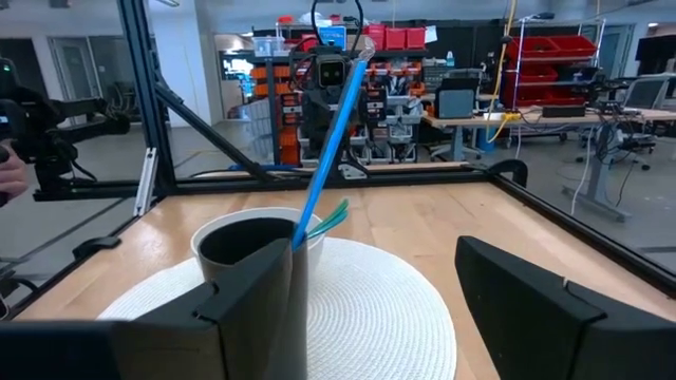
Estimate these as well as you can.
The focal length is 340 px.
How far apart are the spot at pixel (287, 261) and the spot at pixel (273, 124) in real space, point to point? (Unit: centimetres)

279.7 centimetres

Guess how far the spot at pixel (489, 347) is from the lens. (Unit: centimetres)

8.7 centimetres

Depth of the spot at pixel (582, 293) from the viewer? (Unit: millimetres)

67 millimetres

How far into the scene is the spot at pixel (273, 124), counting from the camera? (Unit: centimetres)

278.6 centimetres

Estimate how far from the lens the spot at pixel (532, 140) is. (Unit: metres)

4.873 metres

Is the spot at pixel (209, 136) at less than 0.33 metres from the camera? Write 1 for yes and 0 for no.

0

